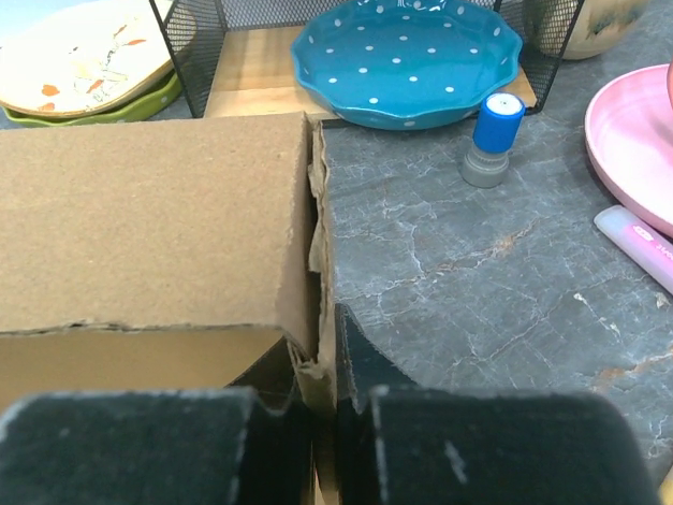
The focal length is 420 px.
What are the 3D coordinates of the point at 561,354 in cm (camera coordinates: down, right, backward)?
(5.8, 12.9, -24.0)

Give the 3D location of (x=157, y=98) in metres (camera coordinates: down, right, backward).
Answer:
(-0.141, -0.164, -0.379)

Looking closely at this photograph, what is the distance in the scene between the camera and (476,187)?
0.317m

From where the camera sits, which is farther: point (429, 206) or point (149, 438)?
point (429, 206)

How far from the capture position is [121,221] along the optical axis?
0.273ft

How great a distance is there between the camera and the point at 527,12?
0.391 metres

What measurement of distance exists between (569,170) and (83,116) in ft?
1.317

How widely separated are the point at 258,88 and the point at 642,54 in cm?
36.9

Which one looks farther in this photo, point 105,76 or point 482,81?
point 105,76

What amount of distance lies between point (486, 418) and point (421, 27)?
1.457 feet

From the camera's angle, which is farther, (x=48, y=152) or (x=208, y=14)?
(x=208, y=14)

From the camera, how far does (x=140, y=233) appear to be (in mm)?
81

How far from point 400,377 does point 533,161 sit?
11.78 inches

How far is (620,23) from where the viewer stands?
1.172ft

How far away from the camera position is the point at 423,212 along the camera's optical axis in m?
0.307

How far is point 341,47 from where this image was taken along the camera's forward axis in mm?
394

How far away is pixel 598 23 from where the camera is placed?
13.85 inches
